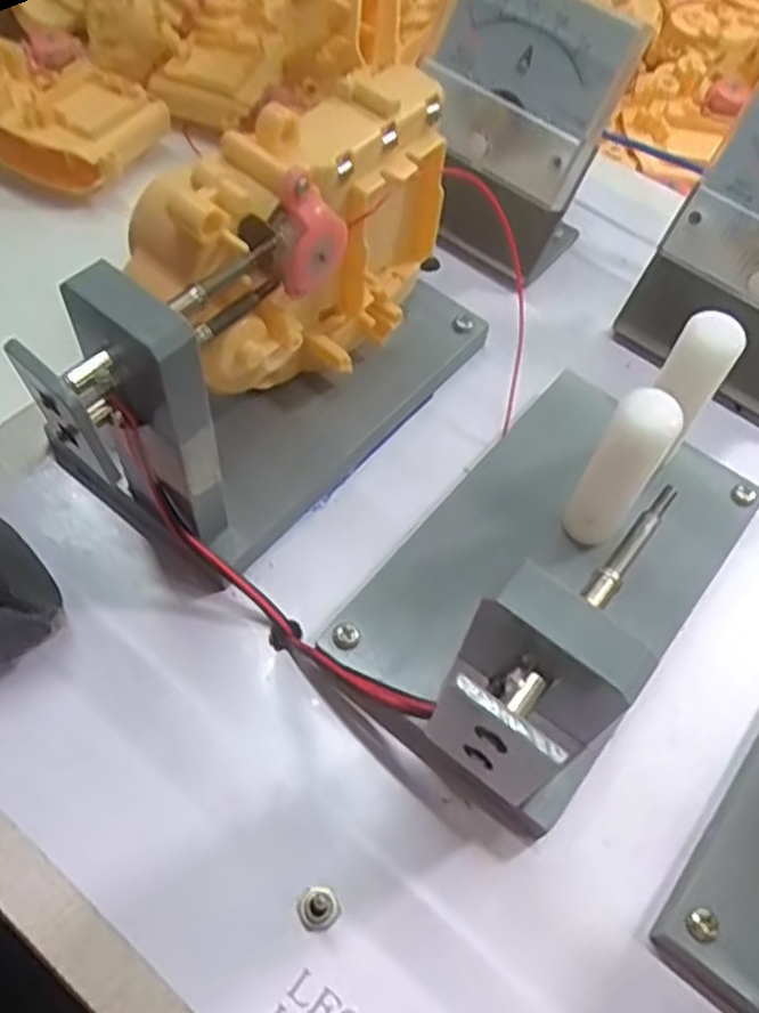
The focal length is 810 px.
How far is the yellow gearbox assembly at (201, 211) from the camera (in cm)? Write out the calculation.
Edge pixels: (272, 101), (272, 387)
Actual span: about 7.3 cm
Span in pixels = 387 - 101 = 286 px
Depth = focal length * actual span / span in pixels = 810 * 7.3 / 286 = 20.7 cm
